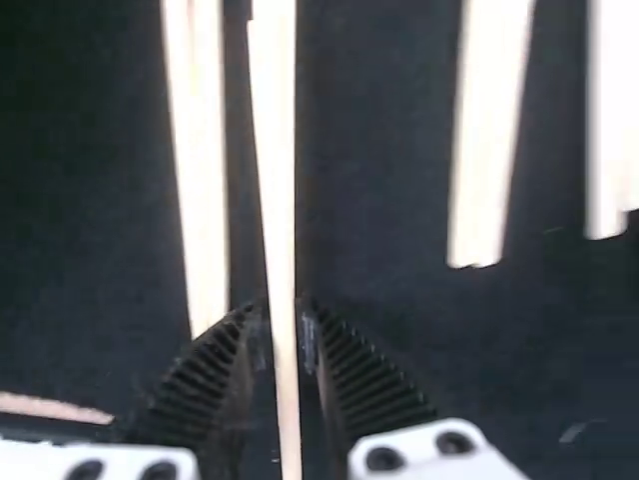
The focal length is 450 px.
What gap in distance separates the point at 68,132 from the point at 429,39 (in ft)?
0.300

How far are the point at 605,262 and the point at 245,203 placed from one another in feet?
0.355

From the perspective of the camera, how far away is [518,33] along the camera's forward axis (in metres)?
0.111

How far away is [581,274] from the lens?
0.137 m

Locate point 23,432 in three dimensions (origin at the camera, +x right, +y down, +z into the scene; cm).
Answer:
(-9.5, 6.5, 14.8)

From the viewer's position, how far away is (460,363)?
0.483 feet

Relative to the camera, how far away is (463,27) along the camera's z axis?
109 millimetres

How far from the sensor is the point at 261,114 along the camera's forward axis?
114 mm

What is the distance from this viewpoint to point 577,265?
13.6 centimetres

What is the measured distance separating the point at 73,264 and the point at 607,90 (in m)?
0.150

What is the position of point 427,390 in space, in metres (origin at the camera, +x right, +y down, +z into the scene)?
(0.023, 0.032, 0.092)

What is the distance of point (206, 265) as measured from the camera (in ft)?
0.425

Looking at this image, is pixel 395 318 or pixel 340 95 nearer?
pixel 340 95

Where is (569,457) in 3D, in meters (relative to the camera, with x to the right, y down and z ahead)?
(0.095, 0.083, 0.168)

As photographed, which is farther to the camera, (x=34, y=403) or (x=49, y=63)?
(x=34, y=403)

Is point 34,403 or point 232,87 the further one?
point 34,403

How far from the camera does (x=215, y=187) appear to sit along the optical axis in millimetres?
121

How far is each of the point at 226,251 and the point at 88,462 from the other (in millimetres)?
66

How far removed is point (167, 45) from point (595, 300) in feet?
0.468

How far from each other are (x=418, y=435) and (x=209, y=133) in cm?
8.4

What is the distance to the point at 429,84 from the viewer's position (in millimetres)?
113
